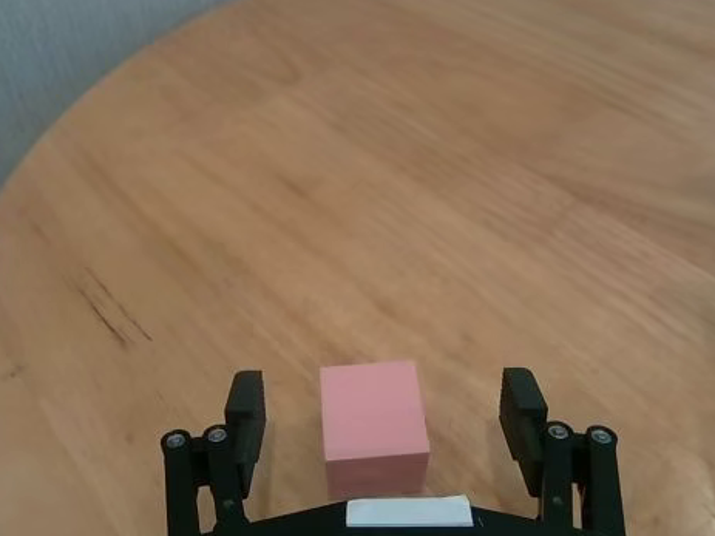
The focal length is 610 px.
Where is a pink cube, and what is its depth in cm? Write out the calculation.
Position in the image: (377, 448)
Endpoints: (324, 434), (424, 425)
Size in the image = sqrt((424 - 324)^2 + (434 - 425)^2) = 100 px
Actual size: about 2.9 cm
Distance from the camera = focal length * actual size / size in the image = 610 * 2.9 / 100 = 17.7 cm
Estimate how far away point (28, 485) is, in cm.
19.4
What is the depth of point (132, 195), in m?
0.288
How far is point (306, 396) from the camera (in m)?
0.214
